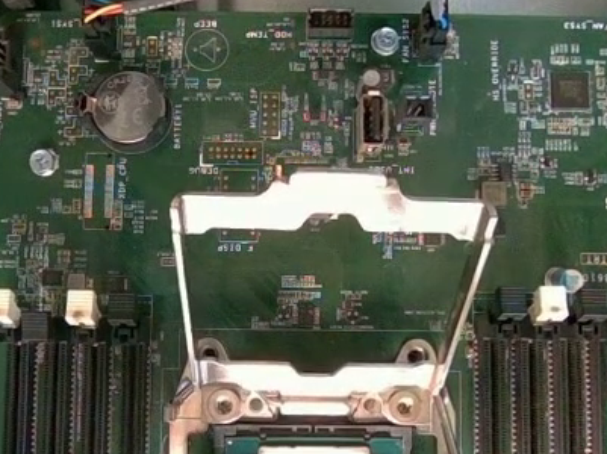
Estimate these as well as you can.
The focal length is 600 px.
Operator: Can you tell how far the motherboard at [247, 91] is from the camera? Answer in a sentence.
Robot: The camera is separated from the motherboard at [247, 91] by 16.9 centimeters.
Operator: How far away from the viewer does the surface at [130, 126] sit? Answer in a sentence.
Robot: The distance from the camera to the surface at [130, 126] comes out to 16.1 centimeters.
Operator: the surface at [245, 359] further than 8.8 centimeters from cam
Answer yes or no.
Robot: yes
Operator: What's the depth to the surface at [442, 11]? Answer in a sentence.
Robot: The estimated depth of the surface at [442, 11] from the camera is 14.7 centimeters.
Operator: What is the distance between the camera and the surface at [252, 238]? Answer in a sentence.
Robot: Seen from the camera, the surface at [252, 238] lies at a depth of 16.3 centimeters.
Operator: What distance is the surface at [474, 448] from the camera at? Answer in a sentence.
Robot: From where the picture was taken, the surface at [474, 448] is about 15.5 centimeters away.
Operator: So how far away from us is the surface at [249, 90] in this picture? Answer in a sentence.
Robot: The distance from the camera to the surface at [249, 90] comes out to 16.9 centimeters.
